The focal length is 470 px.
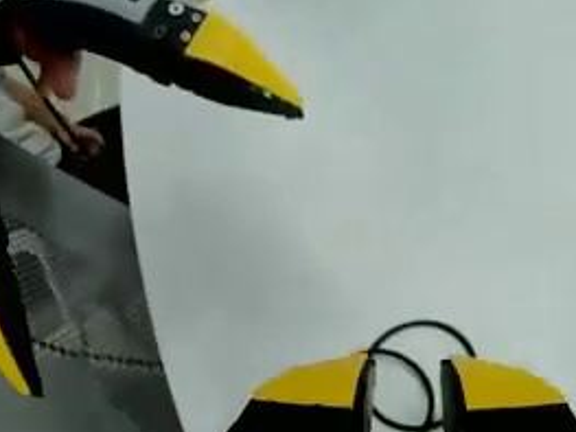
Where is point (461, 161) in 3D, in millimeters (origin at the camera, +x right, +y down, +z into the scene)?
(83, -26, 212)

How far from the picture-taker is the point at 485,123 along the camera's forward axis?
0.721 ft

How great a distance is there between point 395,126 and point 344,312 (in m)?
0.111

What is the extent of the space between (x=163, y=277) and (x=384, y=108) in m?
0.157

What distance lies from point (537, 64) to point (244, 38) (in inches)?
7.02

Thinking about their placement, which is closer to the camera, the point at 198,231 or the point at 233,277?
the point at 233,277

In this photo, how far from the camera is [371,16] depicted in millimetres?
334

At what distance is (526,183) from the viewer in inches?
7.39

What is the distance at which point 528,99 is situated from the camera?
0.709ft

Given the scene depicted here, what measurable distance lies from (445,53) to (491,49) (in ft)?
0.099

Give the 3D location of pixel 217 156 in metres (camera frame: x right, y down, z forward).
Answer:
(-0.045, -0.036, 0.292)

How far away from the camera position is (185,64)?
0.157 metres

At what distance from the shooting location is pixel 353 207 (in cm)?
22.2

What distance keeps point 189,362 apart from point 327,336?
6.7cm

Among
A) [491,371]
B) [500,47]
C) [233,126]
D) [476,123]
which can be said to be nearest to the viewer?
[491,371]

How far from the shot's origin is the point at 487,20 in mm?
274

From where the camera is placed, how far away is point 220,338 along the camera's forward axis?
0.675 feet

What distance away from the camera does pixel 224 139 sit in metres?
0.300

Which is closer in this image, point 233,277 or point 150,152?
point 233,277

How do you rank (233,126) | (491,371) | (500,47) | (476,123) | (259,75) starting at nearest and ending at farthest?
(491,371), (259,75), (476,123), (500,47), (233,126)

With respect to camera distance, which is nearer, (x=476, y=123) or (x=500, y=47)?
(x=476, y=123)

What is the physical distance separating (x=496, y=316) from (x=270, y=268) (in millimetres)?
104

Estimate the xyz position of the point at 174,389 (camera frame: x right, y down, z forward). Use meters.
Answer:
(-0.055, 0.079, 0.198)
